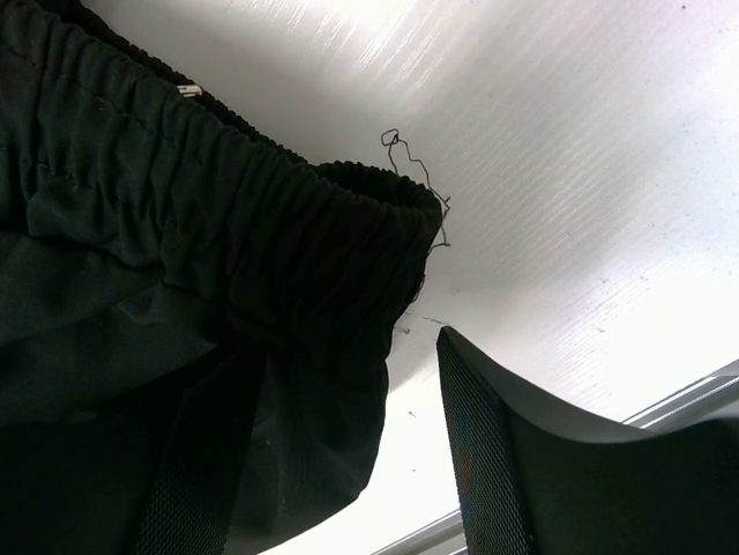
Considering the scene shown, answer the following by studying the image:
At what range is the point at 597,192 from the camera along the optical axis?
0.142 m

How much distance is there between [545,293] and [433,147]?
72mm

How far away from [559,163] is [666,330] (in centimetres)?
9.3

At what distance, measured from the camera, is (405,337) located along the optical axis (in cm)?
18.0

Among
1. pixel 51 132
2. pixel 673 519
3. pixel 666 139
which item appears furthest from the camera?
pixel 666 139

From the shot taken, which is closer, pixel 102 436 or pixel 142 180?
pixel 102 436

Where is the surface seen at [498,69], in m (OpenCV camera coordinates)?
(0.034, -0.057, 0.119)

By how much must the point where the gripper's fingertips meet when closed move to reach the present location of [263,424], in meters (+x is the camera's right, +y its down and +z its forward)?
(-0.027, 0.027, -0.009)

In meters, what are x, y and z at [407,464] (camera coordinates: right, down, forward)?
(0.020, 0.095, 0.238)

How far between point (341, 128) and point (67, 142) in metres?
0.068

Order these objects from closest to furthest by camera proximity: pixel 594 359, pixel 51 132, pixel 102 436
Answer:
pixel 102 436 → pixel 51 132 → pixel 594 359

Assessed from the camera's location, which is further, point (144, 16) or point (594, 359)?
point (594, 359)

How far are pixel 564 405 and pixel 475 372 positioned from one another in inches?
0.84

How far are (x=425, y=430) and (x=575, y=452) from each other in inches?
6.90

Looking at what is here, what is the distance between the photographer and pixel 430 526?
0.287 m

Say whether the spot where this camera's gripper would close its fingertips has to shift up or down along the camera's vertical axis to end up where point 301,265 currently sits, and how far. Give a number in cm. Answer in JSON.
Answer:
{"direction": "up", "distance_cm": 2.1}

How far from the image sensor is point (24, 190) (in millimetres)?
90

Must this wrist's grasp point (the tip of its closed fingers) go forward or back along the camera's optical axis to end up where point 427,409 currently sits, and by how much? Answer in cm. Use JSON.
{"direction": "forward", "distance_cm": 6.0}

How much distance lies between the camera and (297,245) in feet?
0.307

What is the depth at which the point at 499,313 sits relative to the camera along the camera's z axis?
6.82 inches

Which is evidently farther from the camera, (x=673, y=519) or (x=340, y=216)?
(x=340, y=216)

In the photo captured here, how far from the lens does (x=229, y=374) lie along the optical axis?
11.2 centimetres

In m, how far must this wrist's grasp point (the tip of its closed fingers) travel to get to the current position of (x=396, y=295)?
0.051

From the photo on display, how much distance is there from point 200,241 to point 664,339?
18.2 cm

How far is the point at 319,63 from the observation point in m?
0.118

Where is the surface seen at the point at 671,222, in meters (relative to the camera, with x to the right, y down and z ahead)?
(0.100, -0.021, 0.149)

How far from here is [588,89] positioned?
122mm
